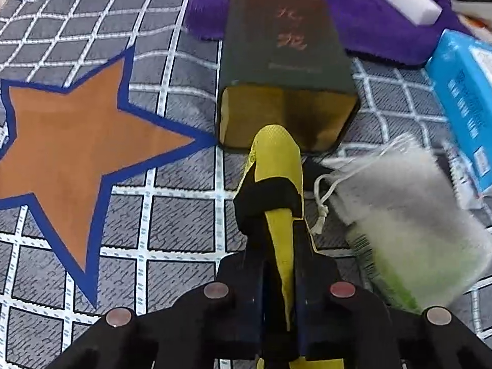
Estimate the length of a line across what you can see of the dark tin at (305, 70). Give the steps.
Actual size: about 7.7 cm
Edges: (219, 65), (353, 73)
Apparent size = sqrt((353 - 219)^2 + (73 - 65)^2) = 134 px
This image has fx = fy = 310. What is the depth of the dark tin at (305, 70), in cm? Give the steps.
Distance from the camera = focal length * actual size / apparent size = 310 * 7.7 / 134 = 17.8 cm
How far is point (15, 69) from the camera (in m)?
0.199
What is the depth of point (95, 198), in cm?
16.4
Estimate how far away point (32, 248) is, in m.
0.136
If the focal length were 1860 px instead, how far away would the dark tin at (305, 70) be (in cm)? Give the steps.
Distance from the camera = focal length * actual size / apparent size = 1860 * 7.7 / 134 = 106.9 cm
